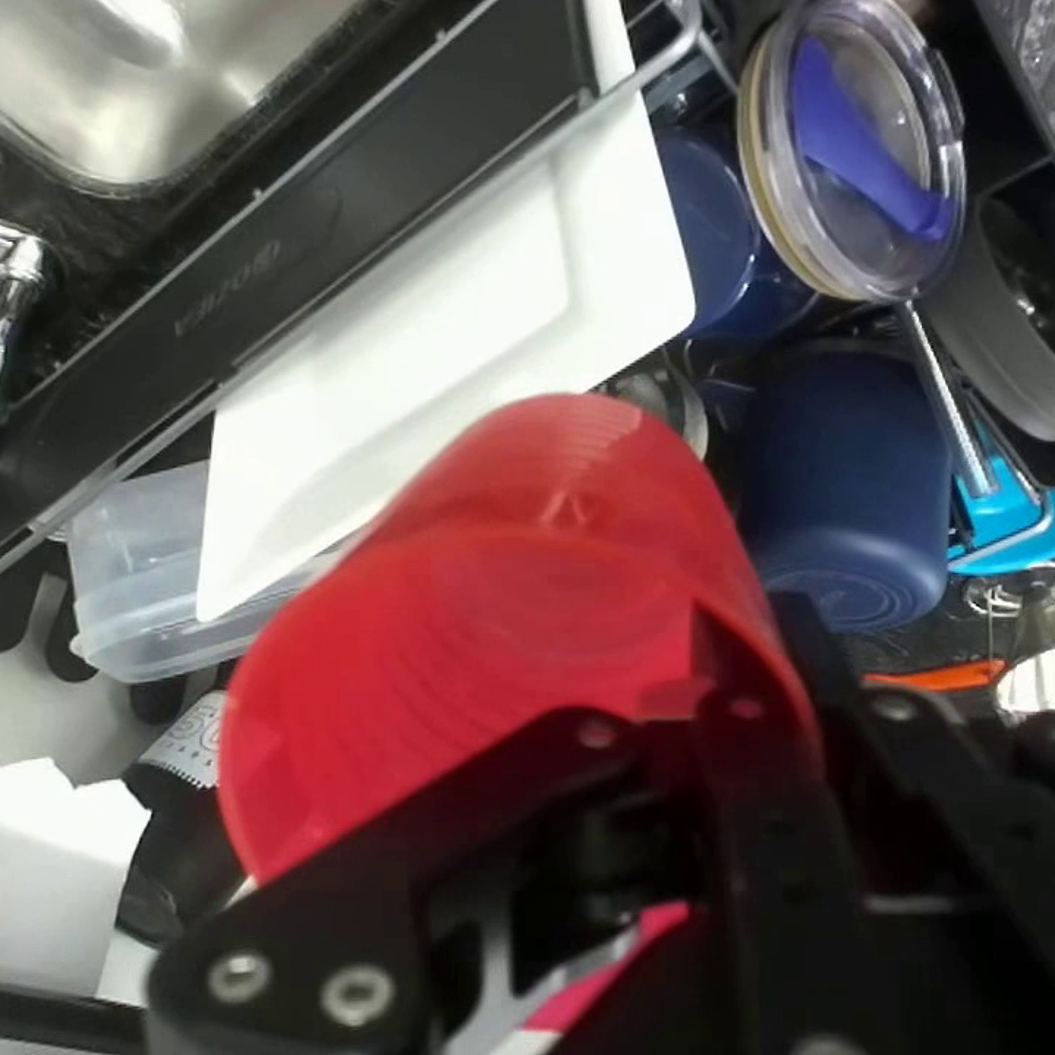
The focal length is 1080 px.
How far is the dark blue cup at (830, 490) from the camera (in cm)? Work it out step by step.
Physical size ≈ 8.5 cm
Edges: (742, 488), (950, 494)
Size in the image = √((950 - 742)² + (494 - 488)²) = 208 px
Distance = focal length × physical size / size in the image = 1080 × 8.5 / 208 = 44.1 cm
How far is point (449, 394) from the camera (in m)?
0.311
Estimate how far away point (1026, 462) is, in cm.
45.0
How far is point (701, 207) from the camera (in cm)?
31.5
